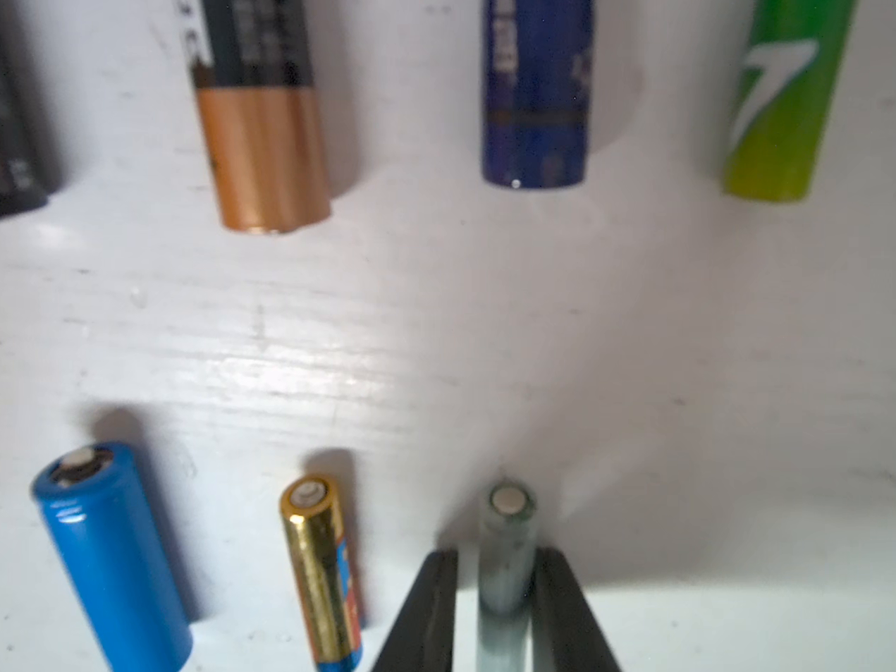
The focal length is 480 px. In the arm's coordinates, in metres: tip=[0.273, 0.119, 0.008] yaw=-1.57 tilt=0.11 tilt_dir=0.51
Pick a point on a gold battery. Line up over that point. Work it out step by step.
Gold battery: pixel (322, 574)
Where the gripper would land: (488, 576)
Offset right in the picture: about -0.030 m
Offset up in the picture: about 0.008 m
Picture right, in the arm's axes = (cos(yaw), sin(yaw)) = (cos(-1.57), sin(-1.57)) = (0.001, -1.000)
Picture up, in the arm's axes = (-sin(yaw), cos(yaw)) = (1.000, 0.001)
Move = offset right * picture right + offset up * picture up = -0.030 * (0.001, -1.000) + 0.008 * (1.000, 0.001) = (0.008, 0.030) m
Target = tip + move = (0.273, 0.119) + (0.008, 0.030) = (0.281, 0.149) m
Distance to move = sqrt(0.008^2 + 0.030^2) = 0.031 m
Lined up before moving (within 0.02 m)? 0.031 >= 0.02, so no
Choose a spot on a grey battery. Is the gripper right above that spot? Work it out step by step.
Grey battery: pixel (507, 524)
Where the gripper would land: (488, 576)
Offset right in the picture: about 0.004 m
Offset up in the picture: about 0.020 m
Picture right, in the arm's axes = (cos(yaw), sin(yaw)) = (cos(-1.57), sin(-1.57)) = (0.001, -1.000)
Picture up, in the arm's axes = (-sin(yaw), cos(yaw)) = (1.000, 0.001)
Move = offset right * picture right + offset up * picture up = 0.004 * (0.001, -1.000) + 0.020 * (1.000, 0.001) = (0.020, -0.004) m
Target = tip + move = (0.273, 0.119) + (0.020, -0.004) = (0.293, 0.115) m
Distance to move = sqrt(0.020^2 + (-0.004)^2) = 0.02040 m
Lined up (within 0.02 m)? 0.02040 >= 0.02, so no
